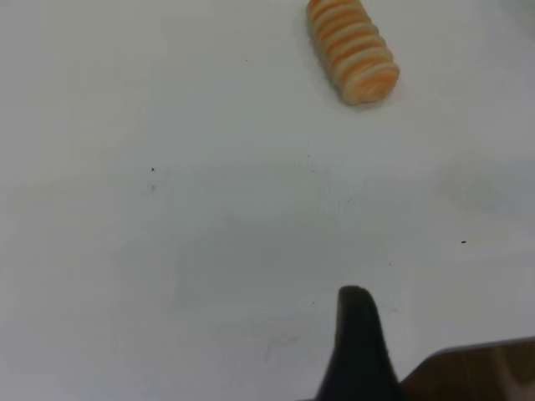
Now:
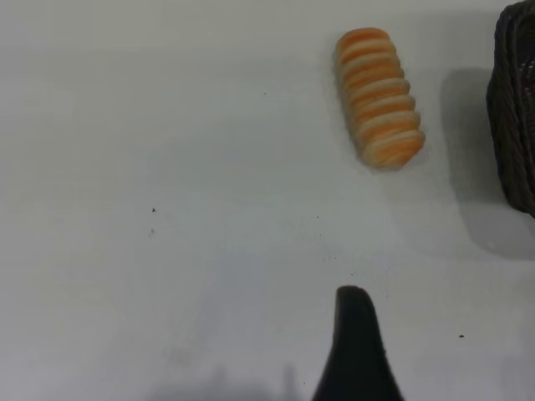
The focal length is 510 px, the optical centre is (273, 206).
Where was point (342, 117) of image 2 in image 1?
[320, 69]
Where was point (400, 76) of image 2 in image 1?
[368, 22]
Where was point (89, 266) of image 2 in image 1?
[96, 222]
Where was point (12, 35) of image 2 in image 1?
[13, 40]
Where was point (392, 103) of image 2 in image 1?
[363, 42]
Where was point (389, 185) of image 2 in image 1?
[373, 120]
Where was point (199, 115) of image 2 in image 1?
[187, 84]
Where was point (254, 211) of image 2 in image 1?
[247, 158]
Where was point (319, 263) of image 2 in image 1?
[315, 195]
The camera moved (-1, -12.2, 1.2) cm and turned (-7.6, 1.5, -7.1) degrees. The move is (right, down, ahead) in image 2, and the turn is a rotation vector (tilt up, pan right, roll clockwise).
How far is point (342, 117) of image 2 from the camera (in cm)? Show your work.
In image 1: (320, 69)
Lens distortion: small
With the camera's turn undone = (320, 69) rotated by (7.6, -1.5, 7.1) degrees = (330, 0)
Disparity in y = 0 − 117 = -117 px
Pixels from centre = 0 − 206 = -206 px
Depth = (focal length × move down − pixels from centre × move ahead) ÷ disparity = (510 × (-12.2) − (-206) × 1.2) ÷ (-117) = (-6222 − (-247.2)) ÷ (-117) = -5974.8 ÷ (-117) = 51.1 cm
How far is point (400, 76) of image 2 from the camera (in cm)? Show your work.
In image 1: (368, 22)
Lens distortion: small
With the camera's turn undone = (368, 22) rotated by (7.6, -1.5, 7.1) degrees = (387, -44)
Disparity in y = -44 − 76 = -120 px
Pixels from centre = -44 − 206 = -250 px
Depth = (focal length × move down − pixels from centre × move ahead) ÷ disparity = (510 × (-12.2) − (-250) × 1.2) ÷ (-120) = (-6222 − (-300)) ÷ (-120) = -5922 ÷ (-120) = 49.4 cm
